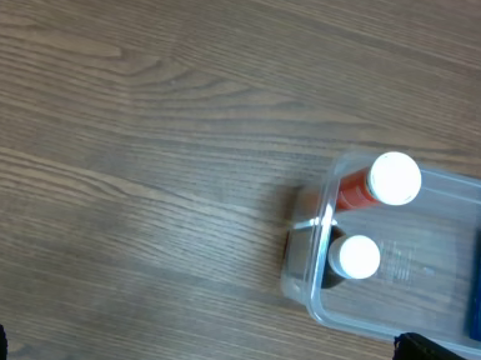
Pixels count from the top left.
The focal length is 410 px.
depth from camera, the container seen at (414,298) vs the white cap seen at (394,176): farther
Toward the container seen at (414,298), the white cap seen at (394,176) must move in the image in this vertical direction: down.
